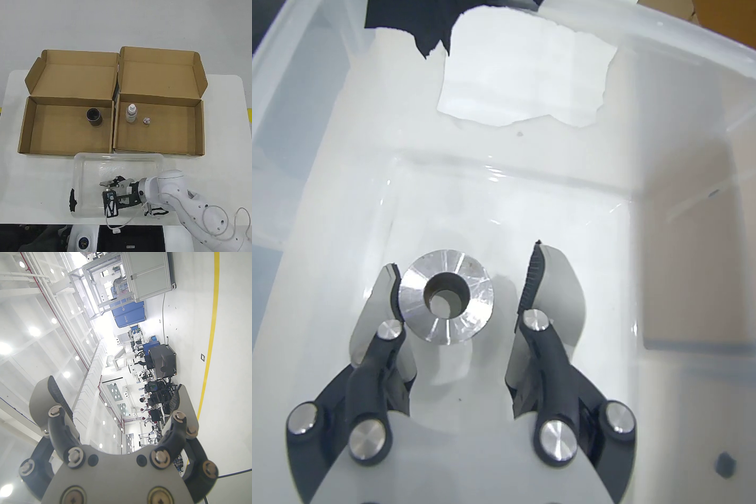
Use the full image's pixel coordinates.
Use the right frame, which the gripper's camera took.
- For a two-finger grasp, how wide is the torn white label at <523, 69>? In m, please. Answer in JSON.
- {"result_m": 0.047}
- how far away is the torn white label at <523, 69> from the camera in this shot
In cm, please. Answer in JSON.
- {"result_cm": 10.8}
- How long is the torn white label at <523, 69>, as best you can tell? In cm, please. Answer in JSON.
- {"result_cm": 7.1}
